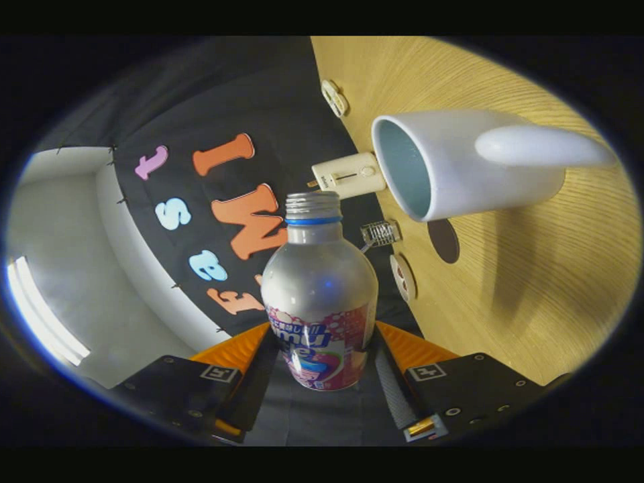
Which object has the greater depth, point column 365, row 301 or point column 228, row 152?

Point column 228, row 152

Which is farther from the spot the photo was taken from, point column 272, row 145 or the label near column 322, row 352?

Point column 272, row 145

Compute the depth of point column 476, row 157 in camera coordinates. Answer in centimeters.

7.9 centimetres

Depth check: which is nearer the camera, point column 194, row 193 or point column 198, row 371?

Point column 198, row 371

